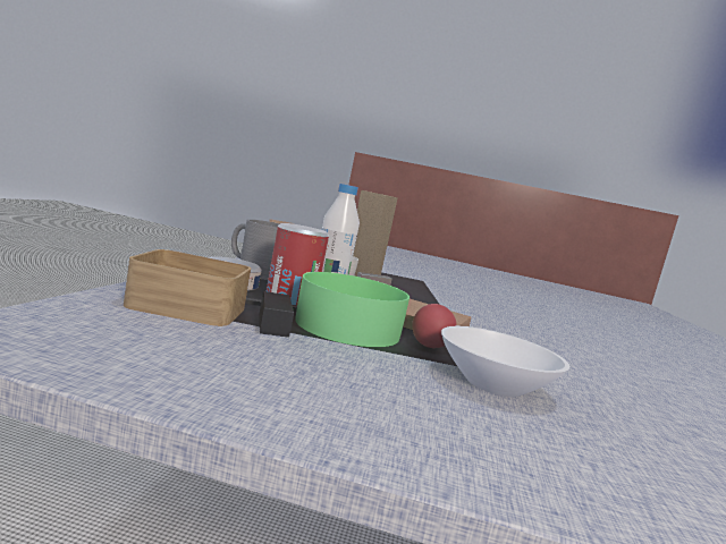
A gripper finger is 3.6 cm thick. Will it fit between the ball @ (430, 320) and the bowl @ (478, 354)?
nope
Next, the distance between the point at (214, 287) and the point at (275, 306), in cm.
6.9
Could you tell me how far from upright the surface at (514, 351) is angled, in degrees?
38
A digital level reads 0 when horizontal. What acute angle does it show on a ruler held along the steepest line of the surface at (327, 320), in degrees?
89
